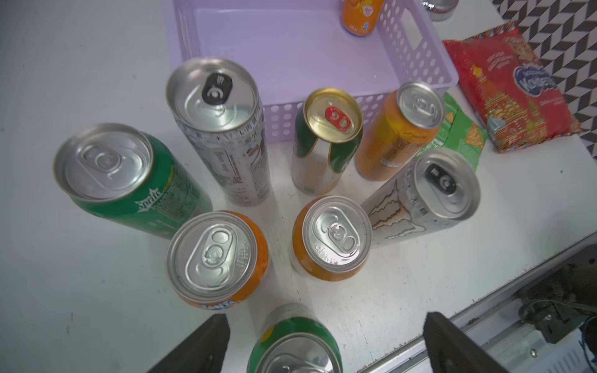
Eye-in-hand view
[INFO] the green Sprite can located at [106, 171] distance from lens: 5.3 inches
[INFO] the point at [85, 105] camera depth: 10.1 inches
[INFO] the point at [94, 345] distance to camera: 7.8 inches
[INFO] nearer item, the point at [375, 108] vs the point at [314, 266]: the point at [314, 266]
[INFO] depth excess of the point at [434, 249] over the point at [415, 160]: 5.6 inches
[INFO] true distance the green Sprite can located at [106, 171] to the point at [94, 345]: 6.9 inches
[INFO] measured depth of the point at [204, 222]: 5.5 inches
